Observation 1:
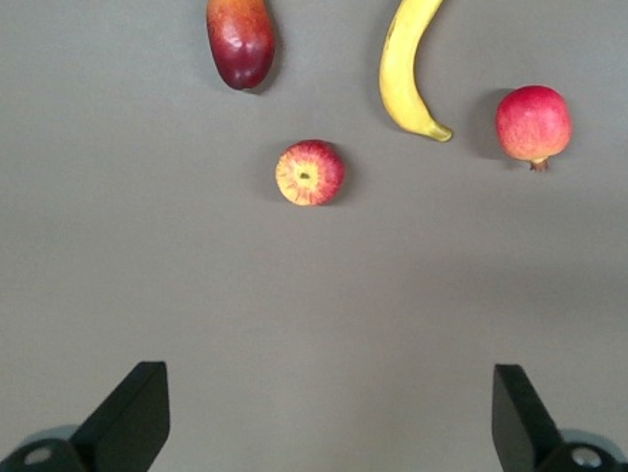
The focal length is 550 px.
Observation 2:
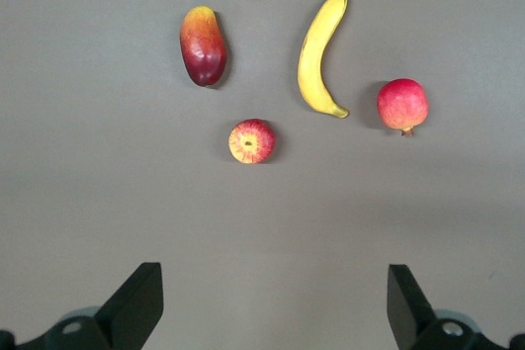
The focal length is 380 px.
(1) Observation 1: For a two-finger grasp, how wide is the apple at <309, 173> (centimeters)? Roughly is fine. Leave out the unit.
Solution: 7
